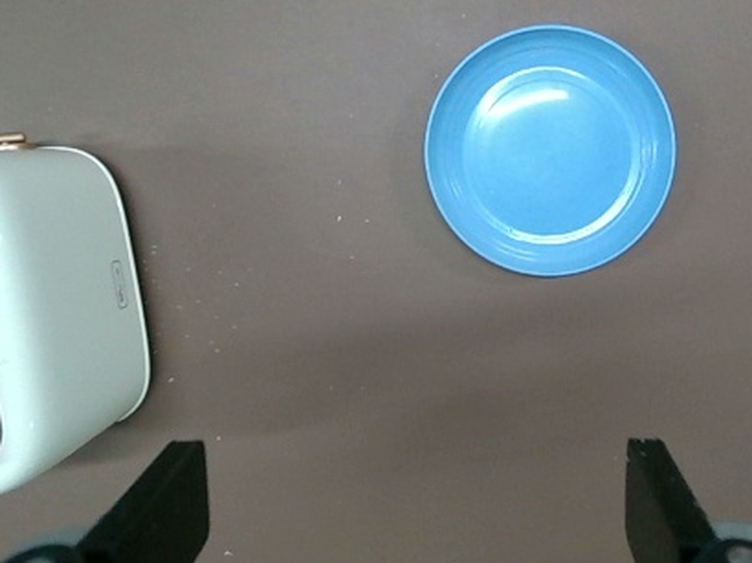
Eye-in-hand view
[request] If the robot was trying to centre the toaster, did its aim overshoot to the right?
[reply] yes
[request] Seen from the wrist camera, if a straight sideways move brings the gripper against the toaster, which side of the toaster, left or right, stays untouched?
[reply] left
